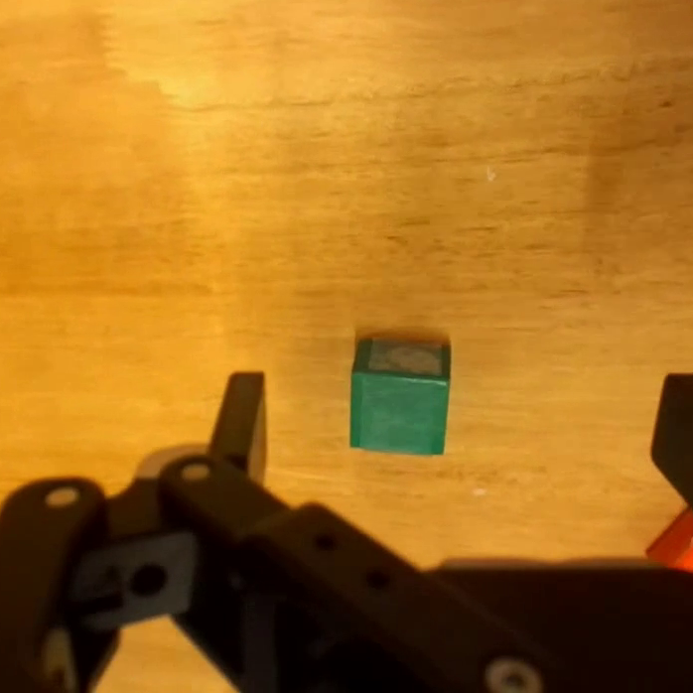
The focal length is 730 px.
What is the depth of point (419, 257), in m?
0.25
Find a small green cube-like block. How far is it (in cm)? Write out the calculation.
Location: (400, 400)
Opposite edges: (396, 453), (402, 337)
Size in pixels = √((402 - 396)² + (453 - 337)²) = 116 px
Actual size ≈ 4.1 cm
Distance from the camera = focal length × actual size / size in pixels = 730 × 4.1 / 116 = 25.8 cm
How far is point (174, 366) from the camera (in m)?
0.29
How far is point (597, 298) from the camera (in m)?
0.25
